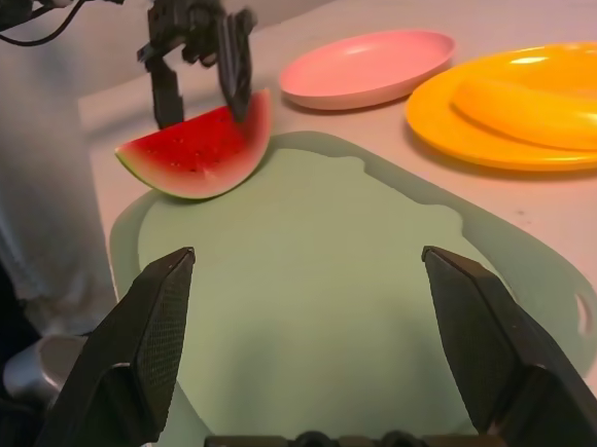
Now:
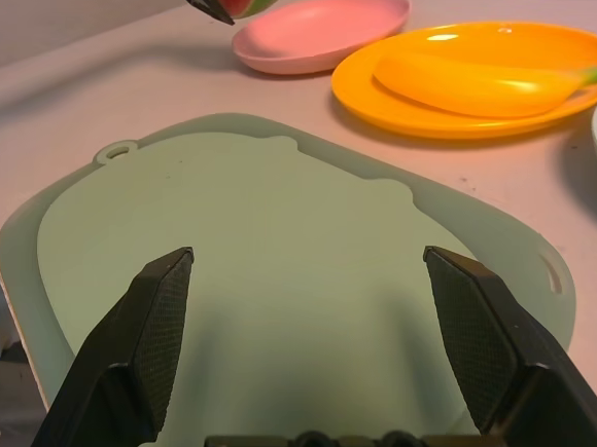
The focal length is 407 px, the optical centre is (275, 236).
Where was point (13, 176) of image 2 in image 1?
[126, 178]
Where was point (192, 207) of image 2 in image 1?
[262, 217]
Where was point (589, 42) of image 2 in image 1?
out of view
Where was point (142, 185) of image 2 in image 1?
[224, 194]
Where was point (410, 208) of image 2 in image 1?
[457, 236]
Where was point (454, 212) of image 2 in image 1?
[500, 244]
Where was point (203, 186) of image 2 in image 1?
[274, 199]
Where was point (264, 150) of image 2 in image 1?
[333, 169]
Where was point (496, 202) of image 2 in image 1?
[547, 238]
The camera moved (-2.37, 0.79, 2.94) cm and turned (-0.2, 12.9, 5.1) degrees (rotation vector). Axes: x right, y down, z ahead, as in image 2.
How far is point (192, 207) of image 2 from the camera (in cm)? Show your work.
Match in image 1: (262, 217)
Lens distortion: small
Without the rotation = (262, 217) rotated by (0.2, -12.9, -5.1) degrees = (166, 220)
Parallax in x = 166 - 192 = -26 px
Pixels from centre = 166 - 275 = -109 px
Depth = (focal length * move right - pixels from centre * move ahead) / parallax = (407 * (-2.37) - (-109) * 2.94) / (-26) = (-964.59 - (-320.46)) / (-26) = -644.13 / (-26) = 24.8 cm
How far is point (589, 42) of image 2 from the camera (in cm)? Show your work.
Match in image 1: out of view, so can't triangulate
Depth: about 29.0 cm
